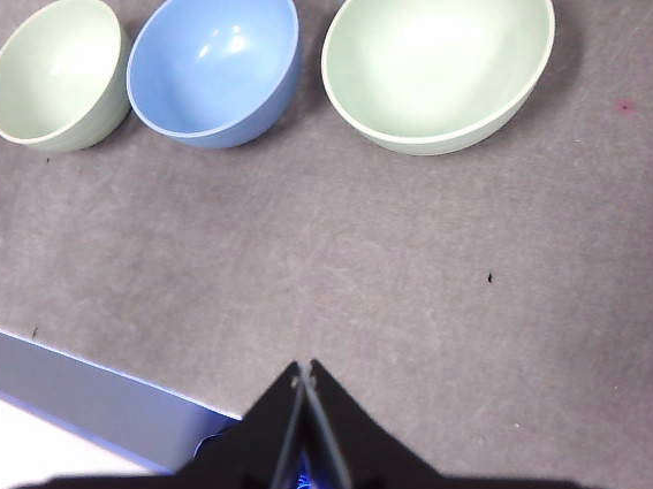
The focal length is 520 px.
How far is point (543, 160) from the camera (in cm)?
32.7
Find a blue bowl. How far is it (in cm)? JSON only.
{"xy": [215, 63], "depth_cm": 43.0}
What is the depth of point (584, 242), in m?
0.306
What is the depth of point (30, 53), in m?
0.461
